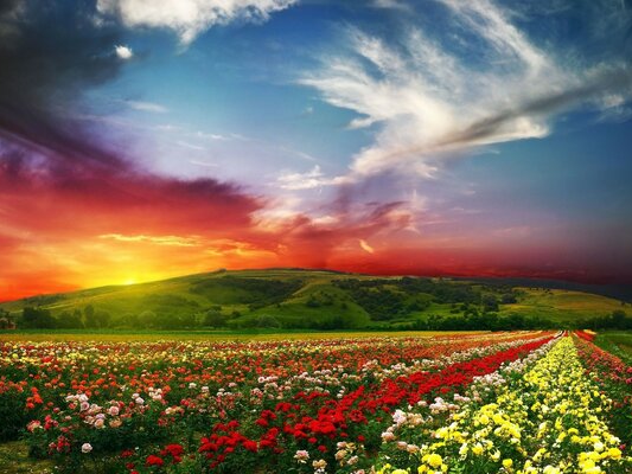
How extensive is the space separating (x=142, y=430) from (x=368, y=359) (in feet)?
40.6

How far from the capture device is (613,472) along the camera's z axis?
5780 millimetres

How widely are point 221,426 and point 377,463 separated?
340 centimetres

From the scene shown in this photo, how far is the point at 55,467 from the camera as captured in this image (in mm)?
9575

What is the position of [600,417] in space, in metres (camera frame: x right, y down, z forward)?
(6.51, 4.14, 11.22)

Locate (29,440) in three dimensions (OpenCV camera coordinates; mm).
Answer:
(-6005, 4261, 10279)

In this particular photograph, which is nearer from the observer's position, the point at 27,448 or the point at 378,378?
the point at 27,448

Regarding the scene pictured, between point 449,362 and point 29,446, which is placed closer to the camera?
point 29,446

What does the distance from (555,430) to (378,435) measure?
12.5ft

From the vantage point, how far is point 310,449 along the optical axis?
932 centimetres

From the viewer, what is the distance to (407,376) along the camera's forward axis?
15.8 m

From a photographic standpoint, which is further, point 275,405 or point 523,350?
point 523,350

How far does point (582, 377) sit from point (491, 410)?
820 cm

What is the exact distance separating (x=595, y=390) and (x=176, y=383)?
11.8 meters

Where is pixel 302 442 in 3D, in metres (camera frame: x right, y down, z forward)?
(-0.25, 3.95, 9.40)

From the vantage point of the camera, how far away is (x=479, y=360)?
19.6 metres

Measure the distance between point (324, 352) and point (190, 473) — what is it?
1657cm

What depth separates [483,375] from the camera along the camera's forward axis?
15.5m

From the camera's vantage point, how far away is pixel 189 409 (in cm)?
1254

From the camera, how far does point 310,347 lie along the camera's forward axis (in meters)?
28.1

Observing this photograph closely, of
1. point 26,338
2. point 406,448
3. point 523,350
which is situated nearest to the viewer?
point 406,448

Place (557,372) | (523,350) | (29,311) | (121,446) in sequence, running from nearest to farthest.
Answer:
(121,446)
(557,372)
(523,350)
(29,311)

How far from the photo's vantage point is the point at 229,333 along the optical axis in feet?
201
